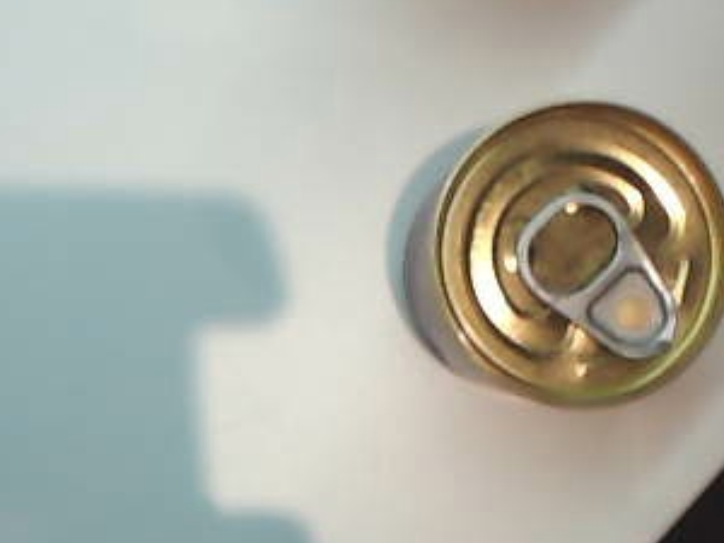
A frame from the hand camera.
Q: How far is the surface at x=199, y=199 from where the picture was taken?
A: 8.7 inches.
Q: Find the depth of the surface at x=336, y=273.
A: Somewhere near 8.8 inches.
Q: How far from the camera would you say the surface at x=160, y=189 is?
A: That's 8.7 inches.
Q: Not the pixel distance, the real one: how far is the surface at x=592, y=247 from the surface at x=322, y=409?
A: Best guess: 2.5 inches.
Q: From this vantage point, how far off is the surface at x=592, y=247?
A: That's 7.7 inches.
